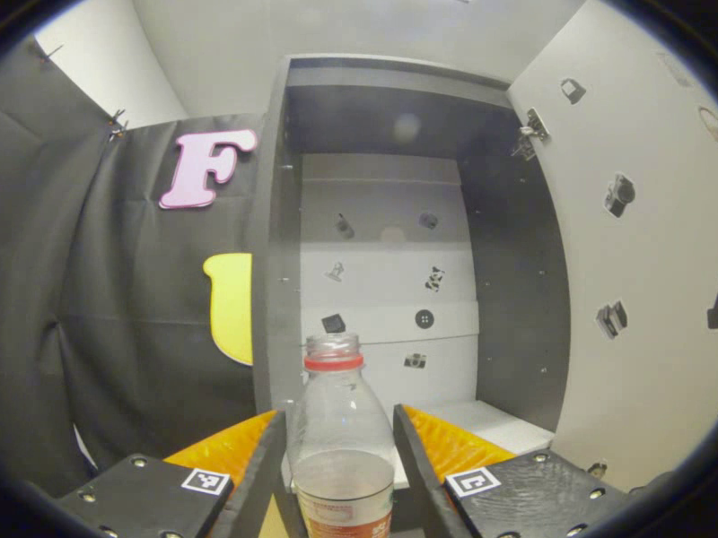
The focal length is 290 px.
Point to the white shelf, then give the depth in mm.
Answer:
(486, 421), 415 mm

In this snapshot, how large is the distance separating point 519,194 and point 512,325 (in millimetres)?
262

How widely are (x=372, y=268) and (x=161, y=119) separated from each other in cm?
232.8

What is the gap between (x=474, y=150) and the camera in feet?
1.832

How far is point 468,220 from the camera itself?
617 millimetres

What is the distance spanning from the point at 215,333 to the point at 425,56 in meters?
2.396

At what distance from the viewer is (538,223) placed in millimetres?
388

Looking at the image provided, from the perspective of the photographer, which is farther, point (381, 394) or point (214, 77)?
point (214, 77)

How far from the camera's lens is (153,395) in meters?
0.551

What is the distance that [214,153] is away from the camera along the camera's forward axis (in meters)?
0.816

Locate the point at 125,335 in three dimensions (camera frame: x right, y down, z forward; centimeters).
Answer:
(-63.1, 21.1, 57.0)

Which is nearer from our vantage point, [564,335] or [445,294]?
[564,335]

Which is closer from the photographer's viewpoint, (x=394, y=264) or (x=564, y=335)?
(x=564, y=335)

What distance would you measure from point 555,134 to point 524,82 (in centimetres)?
13.3

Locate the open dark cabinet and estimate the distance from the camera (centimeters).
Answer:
(395, 282), 57.2 centimeters

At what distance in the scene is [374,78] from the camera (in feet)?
1.228

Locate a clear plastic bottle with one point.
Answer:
(342, 456)

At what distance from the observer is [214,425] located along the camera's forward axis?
56.4 cm

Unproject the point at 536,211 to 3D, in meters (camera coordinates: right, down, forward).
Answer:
(0.287, -0.104, 0.392)

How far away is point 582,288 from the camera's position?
293mm

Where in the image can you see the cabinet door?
(647, 236)
